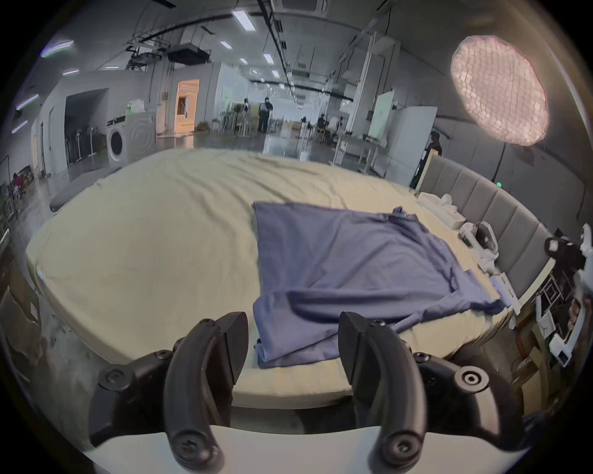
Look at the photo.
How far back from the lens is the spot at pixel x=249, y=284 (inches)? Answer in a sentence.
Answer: Relative to the camera, the spot at pixel x=249, y=284 sits at a depth of 9.8 inches.
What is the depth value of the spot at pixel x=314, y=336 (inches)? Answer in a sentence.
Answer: Along the camera's viewing axis, the spot at pixel x=314, y=336 is 7.7 inches out.
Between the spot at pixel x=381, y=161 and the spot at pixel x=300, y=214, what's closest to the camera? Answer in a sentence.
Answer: Of the spot at pixel x=381, y=161 and the spot at pixel x=300, y=214, the camera is closer to the spot at pixel x=300, y=214.
